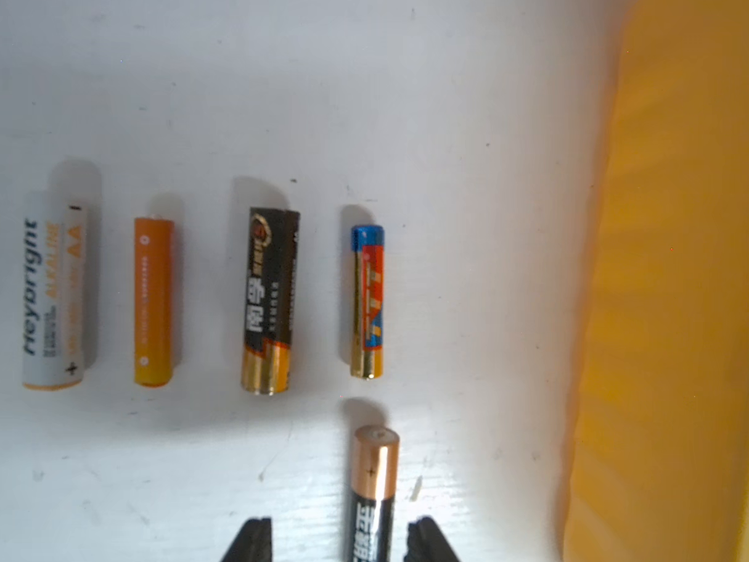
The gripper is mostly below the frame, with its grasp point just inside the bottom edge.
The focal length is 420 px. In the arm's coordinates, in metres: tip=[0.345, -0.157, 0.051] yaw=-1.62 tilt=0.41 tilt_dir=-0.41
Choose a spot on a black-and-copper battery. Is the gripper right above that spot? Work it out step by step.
Black-and-copper battery: at (370, 512)
Spot straight below the gripper: (325, 458)
Error right in the picture ~ 0.012 m
Error up in the picture ~ -0.011 m
Picture right, in the arm's axes = (cos(yaw), sin(yaw)) = (cos(-1.62), sin(-1.62)) = (-0.049, -0.999)
Picture up, in the arm's axes = (-sin(yaw), cos(yaw)) = (0.999, -0.049)
Move = error right * picture right + error up * picture up = 0.012 * (-0.049, -0.999) + (-0.011) * (0.999, -0.049) = (-0.012, -0.011) m
New position = tip + move = (0.345, -0.157) + (-0.012, -0.011) = (0.333, -0.168) m
Distance to move = sqrt((-0.012)**2 + (-0.011)**2) = 0.016 m
Lined up (within 0.02 m)? 0.016 < 0.02, so yes
